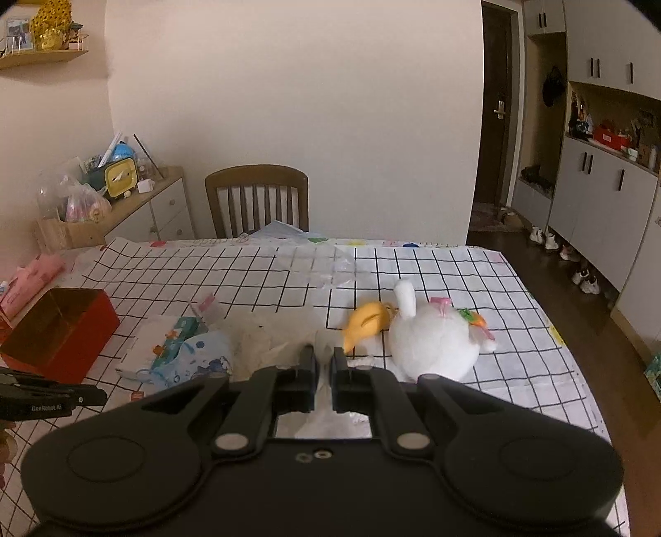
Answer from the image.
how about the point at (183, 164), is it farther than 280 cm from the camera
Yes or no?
No
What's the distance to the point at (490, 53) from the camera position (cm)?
194.2 cm
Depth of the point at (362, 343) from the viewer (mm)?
394 mm
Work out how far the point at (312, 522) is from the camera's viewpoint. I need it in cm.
3.7 cm
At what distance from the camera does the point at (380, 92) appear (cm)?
101.7 cm
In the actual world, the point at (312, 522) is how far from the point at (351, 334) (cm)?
35.1 cm
